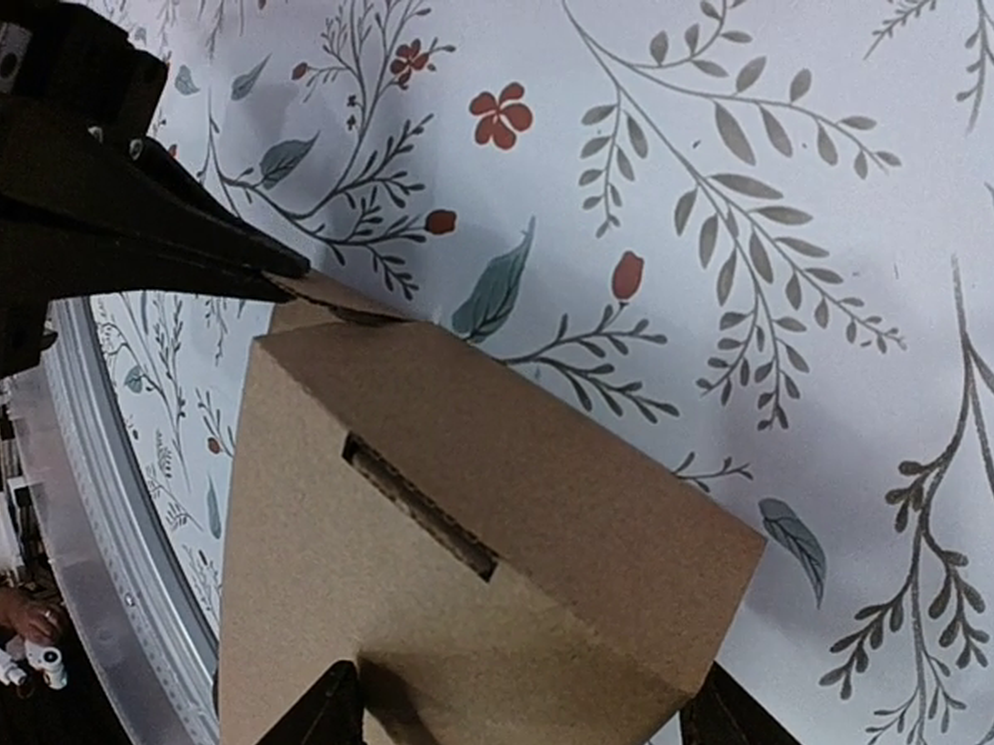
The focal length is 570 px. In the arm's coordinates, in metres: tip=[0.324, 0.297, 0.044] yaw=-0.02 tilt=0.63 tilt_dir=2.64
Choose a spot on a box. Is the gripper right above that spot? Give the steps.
Box: at (529, 591)
Going straight down, the gripper lands at: (521, 689)
Gap right in the image ≈ 0.012 m
Gap up in the image ≈ 0.031 m
Image right, in the arm's axes = (cos(yaw), sin(yaw)) = (cos(-0.02), sin(-0.02)) = (1.000, -0.020)
Image up, in the arm's axes = (-sin(yaw), cos(yaw)) = (0.020, 1.000)
Move = gap right × image right + gap up × image up = 0.012 × (1.000, -0.020) + 0.031 × (0.020, 1.000) = (0.013, 0.031) m
New position = tip + move = (0.324, 0.297) + (0.013, 0.031) = (0.337, 0.328) m
Distance to move = √(0.013² + 0.031²) = 0.034 m
Lined up (within 0.02 m)? 0.034 ≥ 0.02, so no
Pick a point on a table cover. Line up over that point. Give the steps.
Table cover: at (742, 223)
Going straight down, the gripper lands at: (521, 689)
Gap right in the image ≈ 0.027 m
Gap up in the image ≈ 0.082 m
Image right, in the arm's axes = (cos(yaw), sin(yaw)) = (cos(-0.02), sin(-0.02)) = (1.000, -0.020)
Image up, in the arm's axes = (-sin(yaw), cos(yaw)) = (0.020, 1.000)
Move = gap right × image right + gap up × image up = 0.027 × (1.000, -0.020) + 0.082 × (0.020, 1.000) = (0.029, 0.081) m
New position = tip + move = (0.324, 0.297) + (0.029, 0.081) = (0.353, 0.378) m
Distance to move = √(0.029² + 0.081²) = 0.086 m
Already lined up (within 0.02 m)? 0.086 ≥ 0.02, so no
